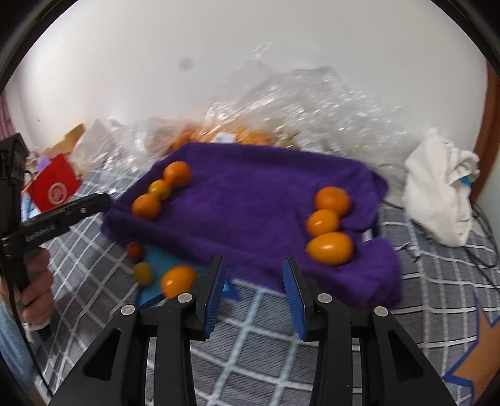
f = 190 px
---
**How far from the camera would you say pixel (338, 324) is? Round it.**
6 cm

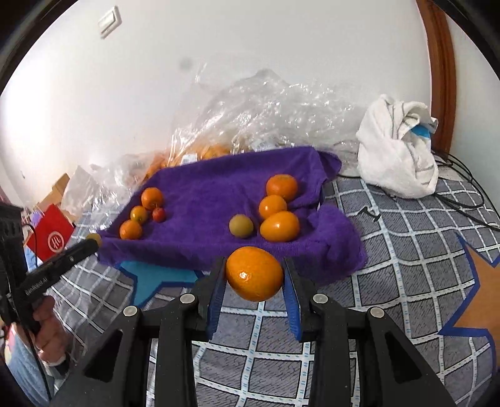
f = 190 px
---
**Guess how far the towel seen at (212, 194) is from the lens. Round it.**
31 cm

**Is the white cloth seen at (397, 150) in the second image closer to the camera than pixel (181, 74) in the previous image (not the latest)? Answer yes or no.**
Yes

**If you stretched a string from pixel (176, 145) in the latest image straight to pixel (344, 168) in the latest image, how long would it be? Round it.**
39 cm

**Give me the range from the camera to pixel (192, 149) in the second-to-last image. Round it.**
34 cm

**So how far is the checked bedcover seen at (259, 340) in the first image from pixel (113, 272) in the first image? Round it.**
19 cm

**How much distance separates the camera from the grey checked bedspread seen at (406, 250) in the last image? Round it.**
15 cm

